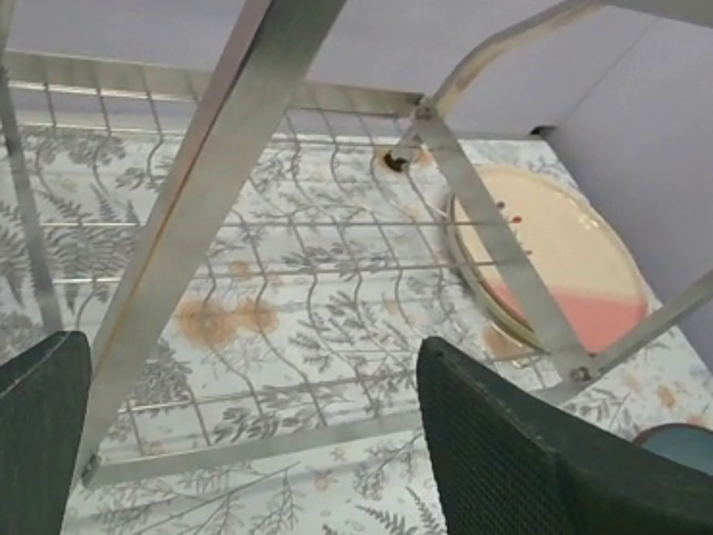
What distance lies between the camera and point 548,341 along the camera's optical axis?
0.573 meters

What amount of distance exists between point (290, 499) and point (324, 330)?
0.135 m

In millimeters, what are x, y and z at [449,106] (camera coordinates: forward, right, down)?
(672, 80, -140)

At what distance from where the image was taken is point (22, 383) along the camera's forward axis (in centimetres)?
10.7

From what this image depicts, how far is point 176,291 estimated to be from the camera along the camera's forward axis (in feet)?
0.791

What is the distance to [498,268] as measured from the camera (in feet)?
2.004

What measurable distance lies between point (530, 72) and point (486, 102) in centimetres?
5.4

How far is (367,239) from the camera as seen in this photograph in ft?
2.084

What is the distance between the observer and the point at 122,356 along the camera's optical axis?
26.2cm

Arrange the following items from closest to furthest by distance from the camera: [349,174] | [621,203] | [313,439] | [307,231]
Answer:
[313,439], [307,231], [349,174], [621,203]

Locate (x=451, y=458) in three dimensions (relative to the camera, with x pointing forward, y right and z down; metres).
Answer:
(0.124, 0.015, 0.031)

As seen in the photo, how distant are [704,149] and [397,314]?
1.348 ft

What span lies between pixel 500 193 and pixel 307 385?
32.2 centimetres

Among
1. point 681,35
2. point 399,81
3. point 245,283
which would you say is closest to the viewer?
point 245,283

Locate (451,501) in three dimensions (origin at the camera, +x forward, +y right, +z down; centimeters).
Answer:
(12.5, 1.5, 3.8)

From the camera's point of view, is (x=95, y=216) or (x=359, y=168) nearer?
(x=95, y=216)

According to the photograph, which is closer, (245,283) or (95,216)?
(95,216)

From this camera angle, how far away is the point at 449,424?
0.126 meters

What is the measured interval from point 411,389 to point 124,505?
0.232 m

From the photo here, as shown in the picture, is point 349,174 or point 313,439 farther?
point 349,174

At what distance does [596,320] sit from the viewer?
70.6 cm

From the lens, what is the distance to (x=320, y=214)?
625 millimetres

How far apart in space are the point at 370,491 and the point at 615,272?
39.8 cm
